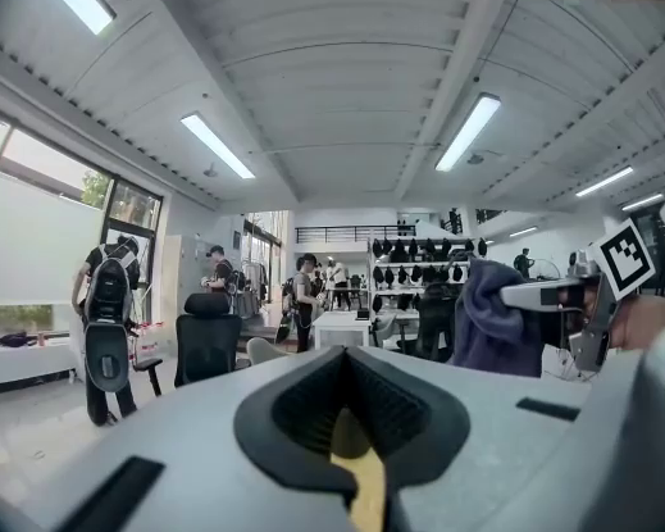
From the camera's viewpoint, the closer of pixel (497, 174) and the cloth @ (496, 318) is the cloth @ (496, 318).
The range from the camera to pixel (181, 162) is 2.23 m.
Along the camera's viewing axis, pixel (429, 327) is 1.71 m out.
